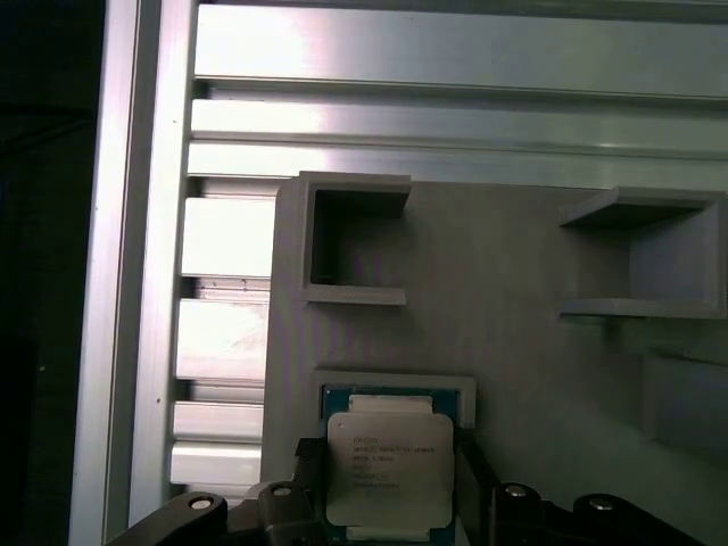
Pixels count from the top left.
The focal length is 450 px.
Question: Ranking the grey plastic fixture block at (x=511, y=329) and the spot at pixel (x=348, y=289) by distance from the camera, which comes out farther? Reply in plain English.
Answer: Between the grey plastic fixture block at (x=511, y=329) and the spot at pixel (x=348, y=289), the more distant from the lens is the grey plastic fixture block at (x=511, y=329).

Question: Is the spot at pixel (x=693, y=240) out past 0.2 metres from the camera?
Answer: No.

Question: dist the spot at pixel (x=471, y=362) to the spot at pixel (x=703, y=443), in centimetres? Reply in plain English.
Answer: The spot at pixel (x=703, y=443) lies at a distance from the spot at pixel (x=471, y=362) of about 7.5 centimetres.

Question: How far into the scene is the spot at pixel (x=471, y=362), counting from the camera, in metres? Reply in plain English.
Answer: Relative to the camera, the spot at pixel (x=471, y=362) sits at a depth of 0.168 metres.

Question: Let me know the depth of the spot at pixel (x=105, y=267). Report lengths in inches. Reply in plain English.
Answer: The spot at pixel (x=105, y=267) sits 6.9 inches from the camera.

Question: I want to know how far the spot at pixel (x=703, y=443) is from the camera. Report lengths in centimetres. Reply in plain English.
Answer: The estimated depth of the spot at pixel (x=703, y=443) from the camera is 14.1 centimetres.

